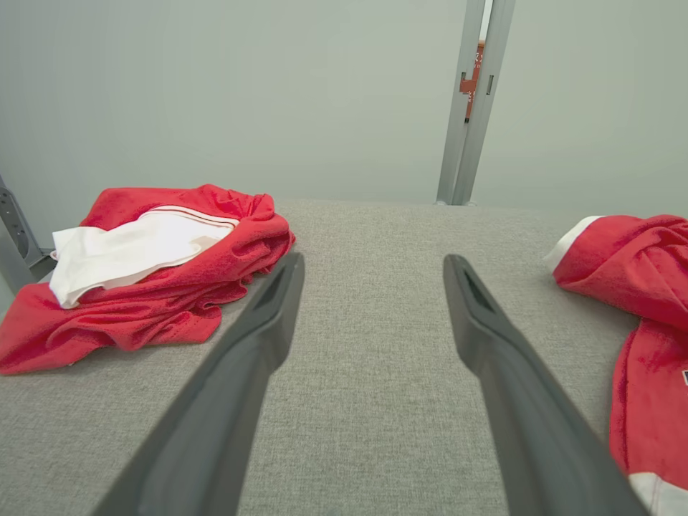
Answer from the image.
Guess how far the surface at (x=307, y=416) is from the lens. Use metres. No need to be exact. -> 0.21 metres
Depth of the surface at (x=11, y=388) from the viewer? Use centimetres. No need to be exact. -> 23 centimetres
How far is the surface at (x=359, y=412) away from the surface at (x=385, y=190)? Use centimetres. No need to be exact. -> 60 centimetres
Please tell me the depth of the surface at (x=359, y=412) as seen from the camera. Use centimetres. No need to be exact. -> 21 centimetres
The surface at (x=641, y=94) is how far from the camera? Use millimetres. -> 614 millimetres
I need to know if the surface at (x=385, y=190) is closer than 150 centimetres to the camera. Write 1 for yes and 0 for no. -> 1
